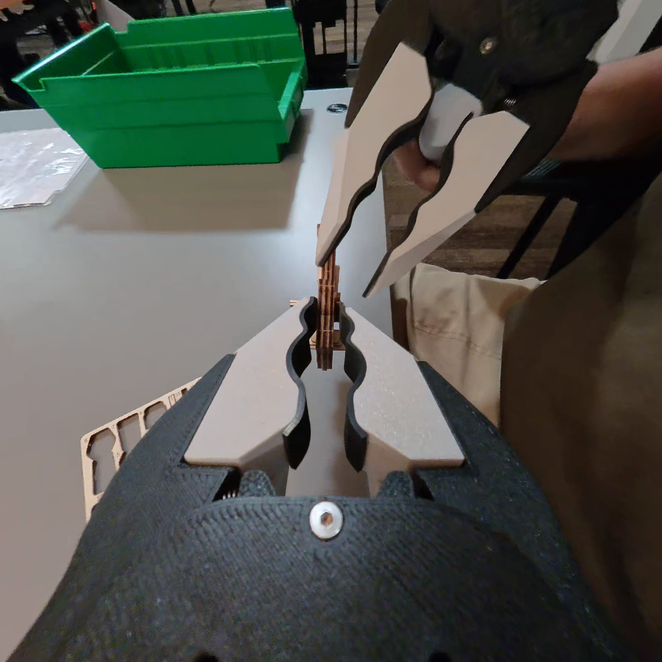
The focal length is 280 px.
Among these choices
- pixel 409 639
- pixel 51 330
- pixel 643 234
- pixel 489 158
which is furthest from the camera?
pixel 51 330

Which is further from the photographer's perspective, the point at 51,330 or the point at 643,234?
the point at 51,330

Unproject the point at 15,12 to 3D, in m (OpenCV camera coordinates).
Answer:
(-1.835, -1.849, 1.614)

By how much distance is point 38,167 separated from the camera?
410 millimetres

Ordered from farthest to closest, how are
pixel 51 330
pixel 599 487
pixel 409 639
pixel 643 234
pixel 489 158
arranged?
pixel 51 330, pixel 643 234, pixel 599 487, pixel 489 158, pixel 409 639

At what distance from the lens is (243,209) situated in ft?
1.068

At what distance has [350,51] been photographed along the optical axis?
2.480 m

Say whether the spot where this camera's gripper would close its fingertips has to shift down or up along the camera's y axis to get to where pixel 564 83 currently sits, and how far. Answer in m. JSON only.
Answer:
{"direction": "up", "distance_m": 0.092}

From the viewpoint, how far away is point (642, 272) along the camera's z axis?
0.627 feet

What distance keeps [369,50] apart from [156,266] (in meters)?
0.262

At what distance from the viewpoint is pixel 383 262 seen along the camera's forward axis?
0.452 ft

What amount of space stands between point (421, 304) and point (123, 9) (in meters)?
3.570

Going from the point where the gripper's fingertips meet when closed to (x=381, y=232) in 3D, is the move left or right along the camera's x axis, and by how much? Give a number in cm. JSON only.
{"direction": "right", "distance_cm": 5.3}

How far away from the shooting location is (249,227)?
308 millimetres

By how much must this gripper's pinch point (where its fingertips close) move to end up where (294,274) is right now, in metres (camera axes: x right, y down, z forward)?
(-0.035, -0.040, 0.115)

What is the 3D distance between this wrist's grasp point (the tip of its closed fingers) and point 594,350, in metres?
0.195

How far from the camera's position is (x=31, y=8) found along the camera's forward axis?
1640 mm

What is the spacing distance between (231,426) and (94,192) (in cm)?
46.2

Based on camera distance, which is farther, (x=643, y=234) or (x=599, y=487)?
(x=643, y=234)

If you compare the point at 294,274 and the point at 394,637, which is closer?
the point at 394,637

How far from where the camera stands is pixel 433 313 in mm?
305

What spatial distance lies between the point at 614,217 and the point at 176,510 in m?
0.415

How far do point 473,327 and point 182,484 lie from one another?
0.301m

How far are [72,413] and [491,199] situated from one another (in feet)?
1.007

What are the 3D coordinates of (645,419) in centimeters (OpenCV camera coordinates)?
(18.2, 5.1, 16.1)

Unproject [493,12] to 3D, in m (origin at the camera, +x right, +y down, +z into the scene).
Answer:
(0.067, -0.131, 0.114)

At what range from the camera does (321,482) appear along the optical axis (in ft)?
0.575
